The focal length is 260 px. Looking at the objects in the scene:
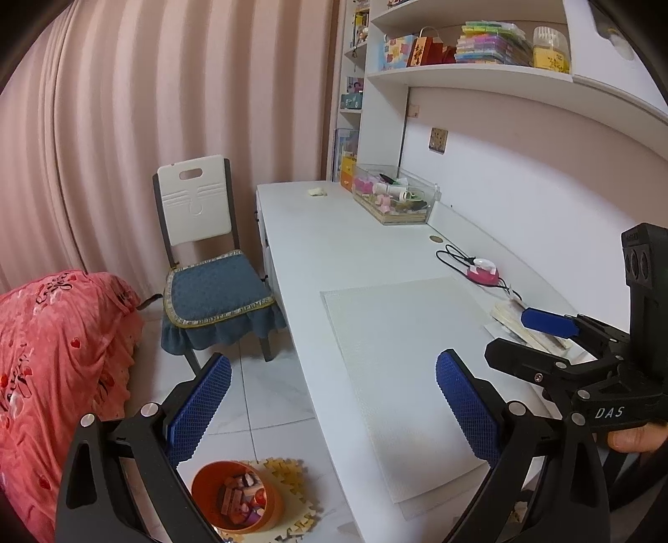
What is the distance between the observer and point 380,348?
42.4cm

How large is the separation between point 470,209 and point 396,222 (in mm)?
264

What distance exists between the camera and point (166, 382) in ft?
3.329

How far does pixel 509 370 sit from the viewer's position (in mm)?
109

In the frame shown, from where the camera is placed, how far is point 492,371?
0.383m

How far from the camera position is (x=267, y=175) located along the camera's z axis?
1.231 m

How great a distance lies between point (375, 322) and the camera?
18.64 inches

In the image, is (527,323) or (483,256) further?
(483,256)

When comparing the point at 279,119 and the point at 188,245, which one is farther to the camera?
the point at 188,245

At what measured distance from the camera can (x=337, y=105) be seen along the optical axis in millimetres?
1020

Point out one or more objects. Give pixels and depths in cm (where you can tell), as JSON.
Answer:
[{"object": "chair", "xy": [209, 267], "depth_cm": 108.5}, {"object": "small pale scrap", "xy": [316, 191], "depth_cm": 103.4}, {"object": "white desk", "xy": [334, 247], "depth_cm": 69.4}, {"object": "orange bin", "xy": [236, 497], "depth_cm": 59.6}, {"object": "clear organiser box", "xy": [395, 199]}]

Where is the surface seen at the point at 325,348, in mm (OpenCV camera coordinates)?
(-9, 101, 420)

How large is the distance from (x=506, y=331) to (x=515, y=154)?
0.466 metres

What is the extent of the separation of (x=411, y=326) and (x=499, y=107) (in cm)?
66.9

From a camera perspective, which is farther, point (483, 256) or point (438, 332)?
point (483, 256)

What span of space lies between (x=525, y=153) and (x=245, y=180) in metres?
1.235

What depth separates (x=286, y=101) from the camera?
1008 millimetres

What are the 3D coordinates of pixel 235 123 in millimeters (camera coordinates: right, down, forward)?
(-468, -803, 1001)
